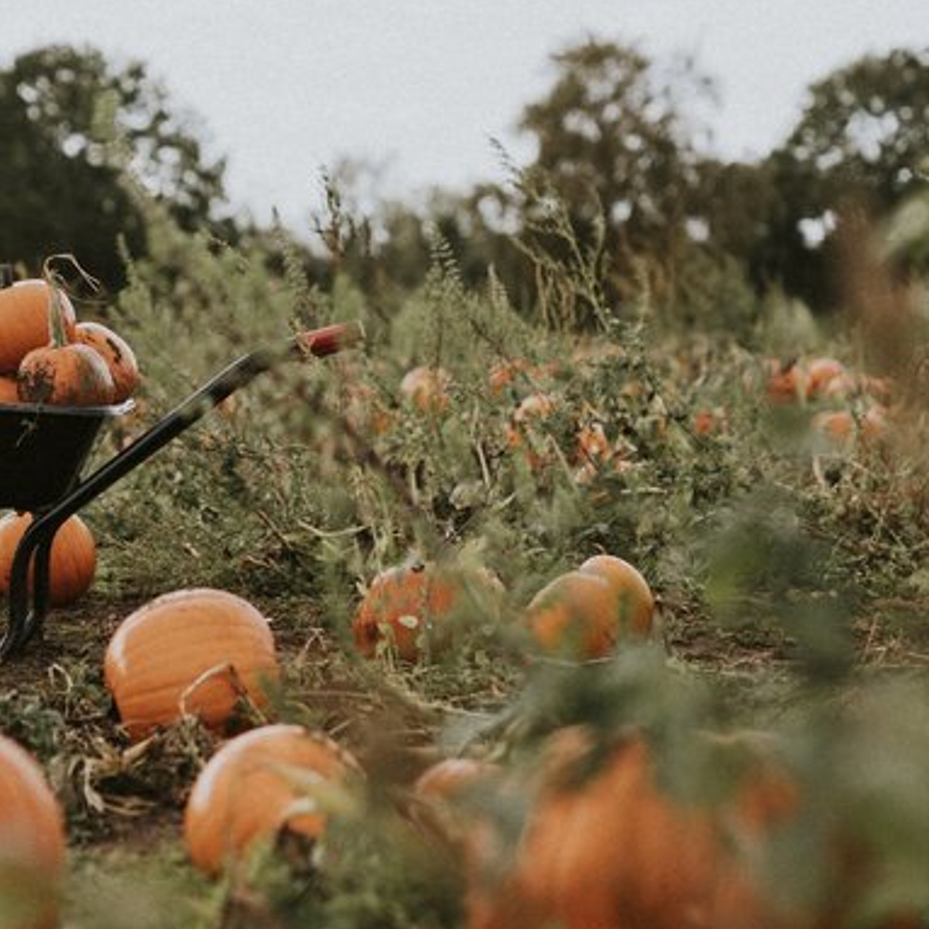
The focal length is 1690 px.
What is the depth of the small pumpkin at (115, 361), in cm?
400.8
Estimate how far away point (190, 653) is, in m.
3.109
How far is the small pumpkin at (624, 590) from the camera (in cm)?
358.0
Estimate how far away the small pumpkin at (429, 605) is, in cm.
348.2
